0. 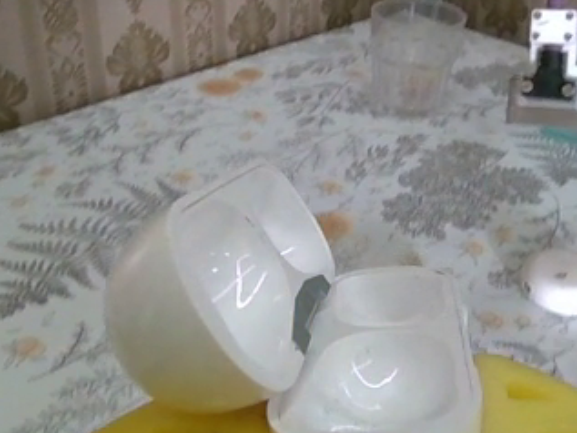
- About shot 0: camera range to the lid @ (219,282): 68 mm
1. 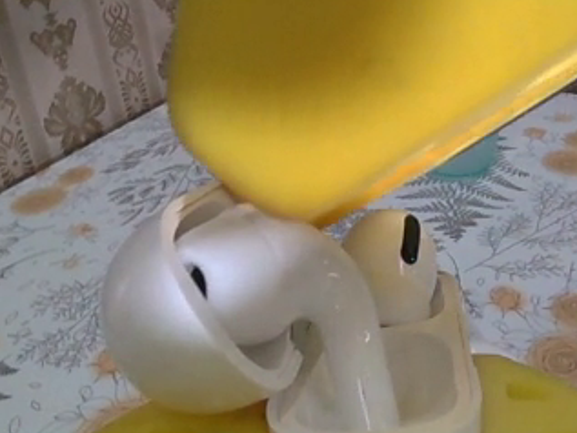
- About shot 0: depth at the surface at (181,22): 681 mm
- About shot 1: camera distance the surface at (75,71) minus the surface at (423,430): 580 mm
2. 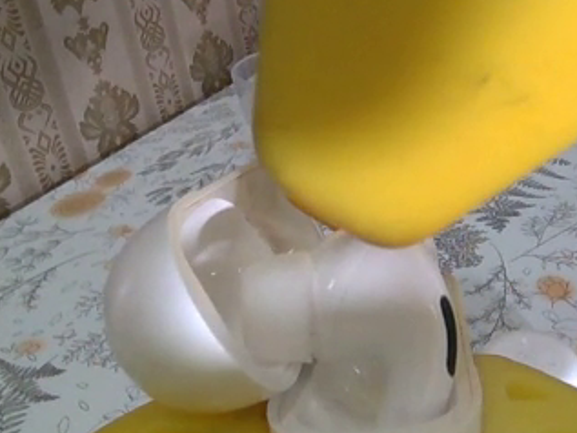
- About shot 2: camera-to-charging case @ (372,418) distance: 65 mm
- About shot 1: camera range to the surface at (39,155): 636 mm
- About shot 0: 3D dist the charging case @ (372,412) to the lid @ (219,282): 18 mm
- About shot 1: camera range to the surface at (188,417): 75 mm
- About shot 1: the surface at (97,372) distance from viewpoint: 401 mm
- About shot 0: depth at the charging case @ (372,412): 67 mm
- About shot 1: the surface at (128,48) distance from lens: 691 mm
